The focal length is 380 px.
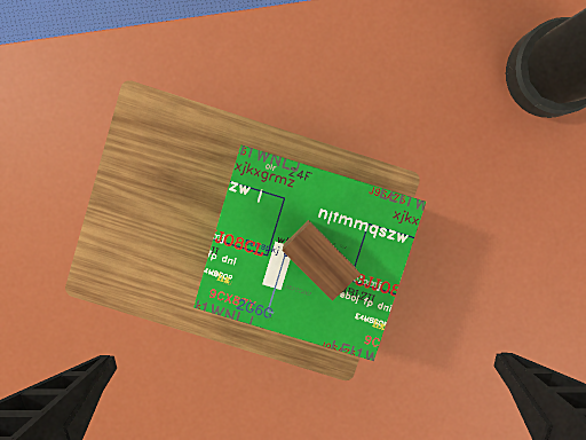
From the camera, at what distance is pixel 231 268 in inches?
12.32

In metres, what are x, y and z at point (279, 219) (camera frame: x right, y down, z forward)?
(-0.011, 0.000, 0.310)

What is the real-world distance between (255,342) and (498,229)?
27.6 centimetres

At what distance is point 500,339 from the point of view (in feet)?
1.290

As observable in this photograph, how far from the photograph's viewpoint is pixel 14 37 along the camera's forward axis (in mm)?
1036

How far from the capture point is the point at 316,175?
0.307 m

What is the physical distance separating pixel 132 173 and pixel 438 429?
41.8 centimetres

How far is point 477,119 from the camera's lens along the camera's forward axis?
377 millimetres

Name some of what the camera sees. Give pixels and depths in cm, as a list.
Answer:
- block (321, 260): 27.8 cm
- box (275, 283): 31.4 cm

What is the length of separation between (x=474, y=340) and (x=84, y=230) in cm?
42.1

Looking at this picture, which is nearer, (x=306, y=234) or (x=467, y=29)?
(x=306, y=234)

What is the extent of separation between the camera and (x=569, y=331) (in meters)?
0.393

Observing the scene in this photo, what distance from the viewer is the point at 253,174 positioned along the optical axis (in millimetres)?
307

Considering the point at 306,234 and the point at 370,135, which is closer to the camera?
the point at 306,234

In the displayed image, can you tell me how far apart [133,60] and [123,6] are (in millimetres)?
840

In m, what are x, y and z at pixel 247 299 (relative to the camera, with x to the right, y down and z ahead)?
(-0.038, 0.067, 0.315)

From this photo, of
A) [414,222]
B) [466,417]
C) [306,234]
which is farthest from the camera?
[466,417]

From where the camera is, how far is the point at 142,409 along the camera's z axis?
1.310 feet
